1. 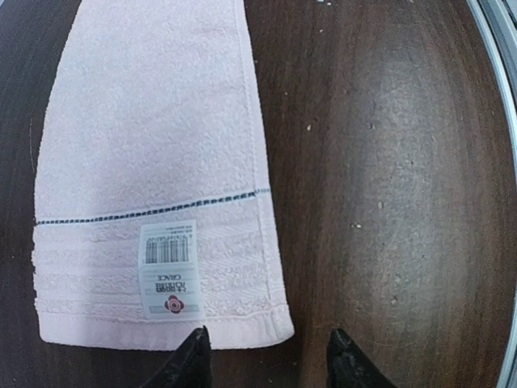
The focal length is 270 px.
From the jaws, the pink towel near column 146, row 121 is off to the left as seen in the photo.
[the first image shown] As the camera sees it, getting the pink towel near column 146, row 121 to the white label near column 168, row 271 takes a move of 1.9 centimetres right, 8.2 centimetres down and 1.1 centimetres back.
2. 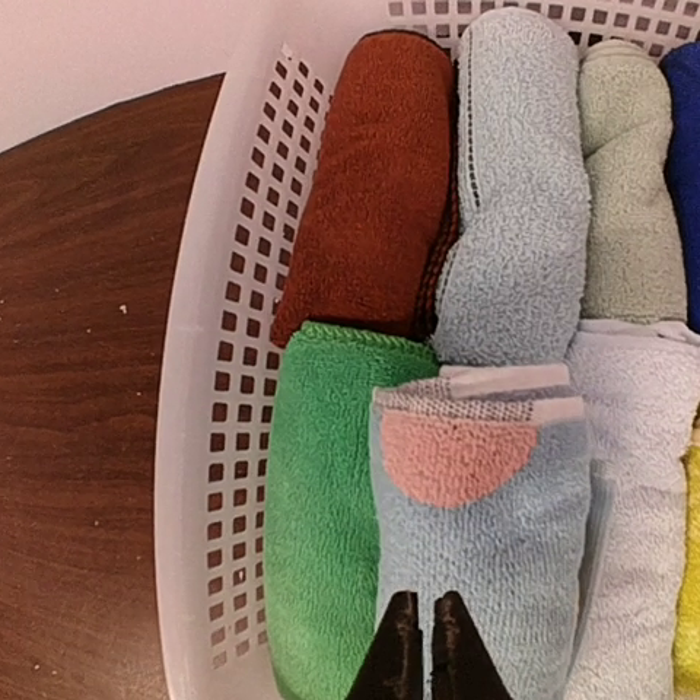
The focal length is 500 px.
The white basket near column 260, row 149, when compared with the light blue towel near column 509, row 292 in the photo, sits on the left.
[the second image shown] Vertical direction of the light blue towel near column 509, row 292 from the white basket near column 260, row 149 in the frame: down
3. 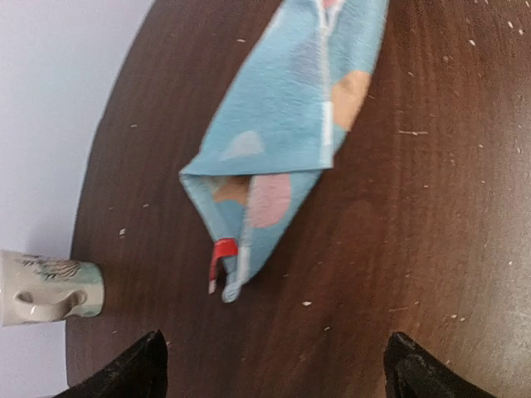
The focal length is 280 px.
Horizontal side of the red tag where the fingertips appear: right
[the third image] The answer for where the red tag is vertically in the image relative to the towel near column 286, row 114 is down.
